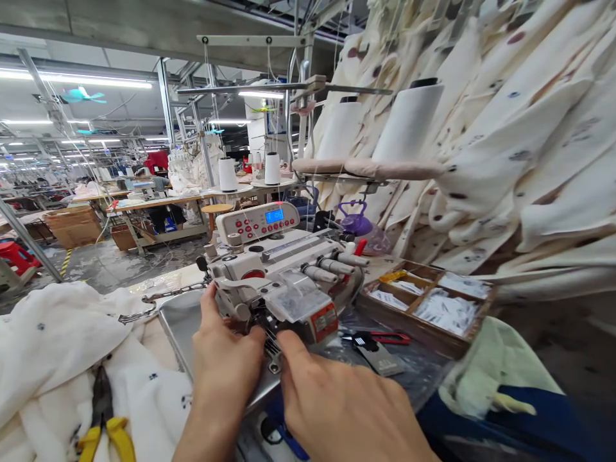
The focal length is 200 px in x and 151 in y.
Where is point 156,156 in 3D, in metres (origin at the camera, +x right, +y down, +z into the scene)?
(-2.383, -1.655, 2.663)

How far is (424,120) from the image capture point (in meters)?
0.427

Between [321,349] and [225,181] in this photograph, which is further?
[225,181]

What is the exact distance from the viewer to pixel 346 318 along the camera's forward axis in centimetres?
42.1

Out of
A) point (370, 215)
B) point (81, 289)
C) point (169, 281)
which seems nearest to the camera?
point (81, 289)

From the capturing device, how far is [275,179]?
0.577 m

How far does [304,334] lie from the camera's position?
294 mm

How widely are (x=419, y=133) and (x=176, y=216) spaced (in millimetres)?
2428

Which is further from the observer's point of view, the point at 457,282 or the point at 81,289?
the point at 457,282

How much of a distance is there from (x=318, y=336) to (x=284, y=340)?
0.141 metres

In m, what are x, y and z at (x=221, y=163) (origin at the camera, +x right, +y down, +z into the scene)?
(-0.210, -0.230, 0.468)

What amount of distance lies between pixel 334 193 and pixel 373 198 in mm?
162

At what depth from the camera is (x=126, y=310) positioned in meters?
0.304

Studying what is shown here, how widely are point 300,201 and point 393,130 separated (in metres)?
0.242

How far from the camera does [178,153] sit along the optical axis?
2.106 m

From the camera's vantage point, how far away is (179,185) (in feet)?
5.908

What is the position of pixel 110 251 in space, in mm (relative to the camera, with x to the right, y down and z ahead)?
(-2453, 360, 1897)

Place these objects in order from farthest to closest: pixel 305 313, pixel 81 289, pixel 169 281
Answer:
pixel 169 281, pixel 81 289, pixel 305 313

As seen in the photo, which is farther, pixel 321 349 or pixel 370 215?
pixel 370 215

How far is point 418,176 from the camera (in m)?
0.431

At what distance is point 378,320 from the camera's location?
1.396 ft

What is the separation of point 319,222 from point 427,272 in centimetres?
30.3

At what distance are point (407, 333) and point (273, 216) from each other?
1.091 ft
